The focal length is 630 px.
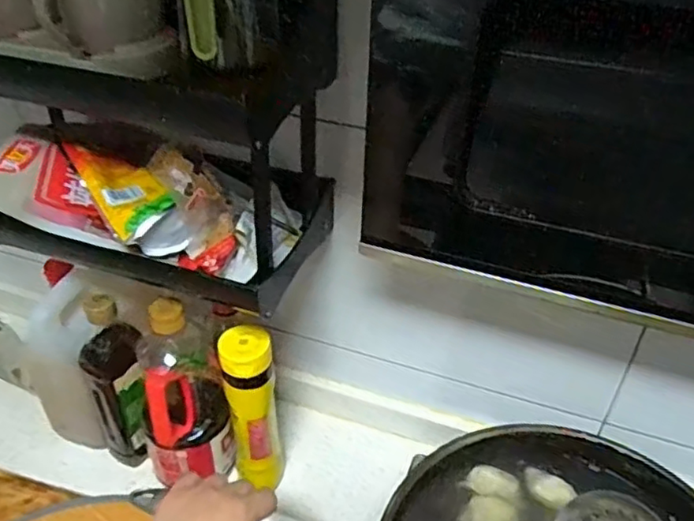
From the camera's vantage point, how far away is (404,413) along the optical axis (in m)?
0.759

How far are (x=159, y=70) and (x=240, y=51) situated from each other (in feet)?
0.267

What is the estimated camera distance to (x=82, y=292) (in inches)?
27.97

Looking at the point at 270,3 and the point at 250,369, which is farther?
the point at 250,369

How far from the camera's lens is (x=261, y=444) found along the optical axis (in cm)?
68.2

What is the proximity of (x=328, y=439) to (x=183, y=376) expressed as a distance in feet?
0.756

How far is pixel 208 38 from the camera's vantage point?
16.23 inches

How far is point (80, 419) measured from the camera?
78.1 centimetres

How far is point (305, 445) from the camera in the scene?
0.793 m

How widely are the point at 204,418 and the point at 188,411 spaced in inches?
0.84

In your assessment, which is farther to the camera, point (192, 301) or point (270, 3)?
point (192, 301)

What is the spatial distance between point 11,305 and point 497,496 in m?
0.753

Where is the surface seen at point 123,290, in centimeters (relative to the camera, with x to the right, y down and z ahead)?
(-26.7, 3.6, 74.8)

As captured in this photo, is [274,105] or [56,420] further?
[56,420]

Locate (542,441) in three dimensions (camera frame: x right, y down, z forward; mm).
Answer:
(195, 180, 622)

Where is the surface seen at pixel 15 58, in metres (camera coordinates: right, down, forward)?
(-0.299, -0.182, 0.564)

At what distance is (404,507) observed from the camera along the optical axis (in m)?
0.570

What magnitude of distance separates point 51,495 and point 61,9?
0.543 metres

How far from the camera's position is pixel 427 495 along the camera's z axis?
22.92 inches

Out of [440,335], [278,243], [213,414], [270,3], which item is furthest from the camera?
[440,335]

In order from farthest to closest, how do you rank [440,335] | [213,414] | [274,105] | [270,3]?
[440,335]
[213,414]
[274,105]
[270,3]

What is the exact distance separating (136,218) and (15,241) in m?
0.174

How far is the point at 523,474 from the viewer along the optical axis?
2.029 feet
